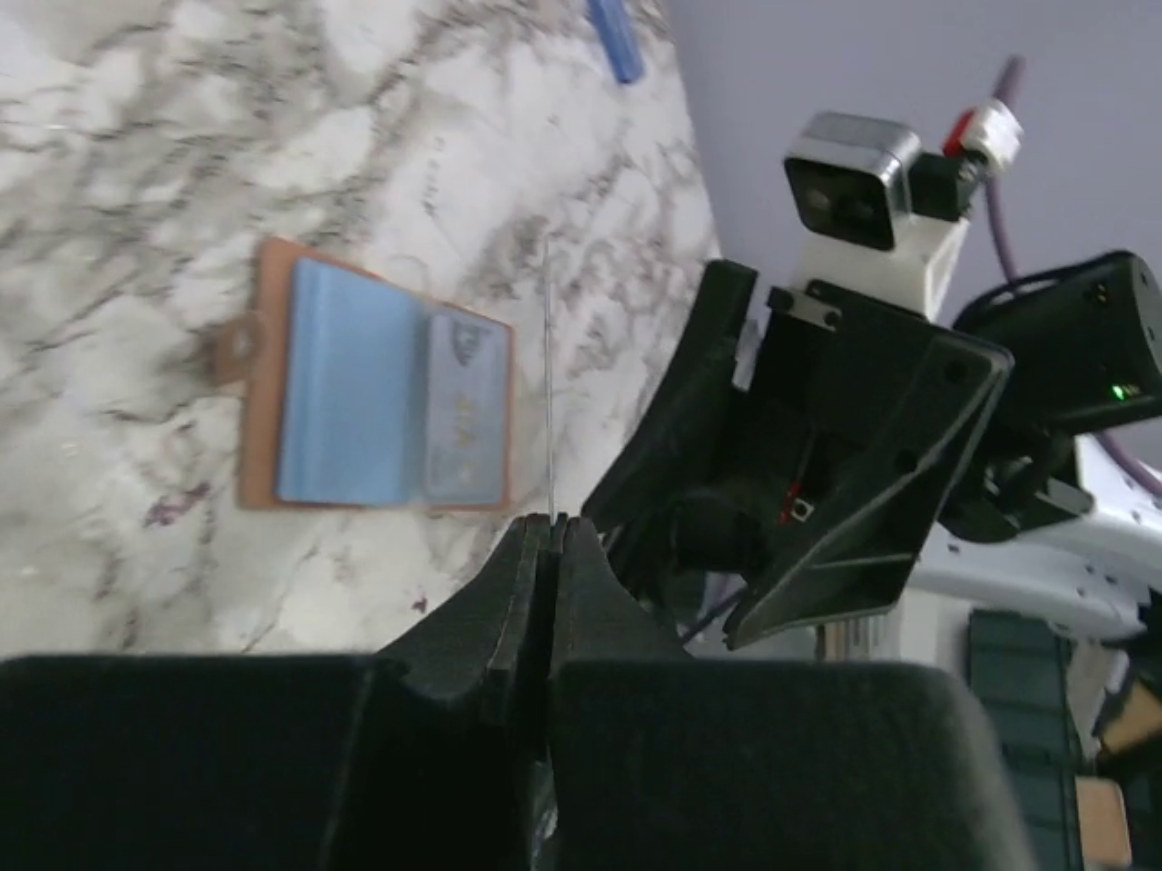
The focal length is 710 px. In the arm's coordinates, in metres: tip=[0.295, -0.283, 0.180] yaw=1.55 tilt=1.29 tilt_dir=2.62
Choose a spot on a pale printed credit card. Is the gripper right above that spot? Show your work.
Pale printed credit card: pixel (465, 440)
Where the gripper would land: (140, 534)
Offset right in the picture: about 0.147 m
Offset up in the picture: about 0.047 m
Picture right, in the arm's axes = (cos(yaw), sin(yaw)) = (cos(1.55), sin(1.55)) = (0.021, 1.000)
Picture up, in the arm's axes = (-sin(yaw), cos(yaw)) = (-1.000, 0.021)
Move = offset right * picture right + offset up * picture up = 0.147 * (0.021, 1.000) + 0.047 * (-1.000, 0.021) = (-0.044, 0.148) m
Goal = tip + move = (0.295, -0.283) + (-0.044, 0.148) = (0.251, -0.135) m
Distance to move = sqrt((-0.044)^2 + 0.148^2) = 0.154 m
Lined up (within 0.02 m)? 0.154 >= 0.02, so no
